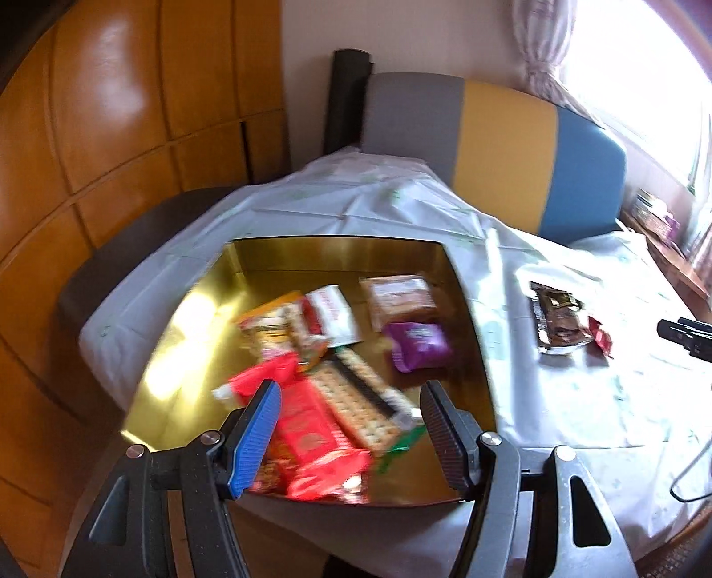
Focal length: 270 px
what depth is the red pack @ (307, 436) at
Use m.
0.169

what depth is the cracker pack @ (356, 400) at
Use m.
0.199

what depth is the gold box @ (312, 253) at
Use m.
0.335

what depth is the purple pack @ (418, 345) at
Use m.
0.217

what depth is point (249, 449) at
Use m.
0.077

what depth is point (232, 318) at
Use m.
0.294

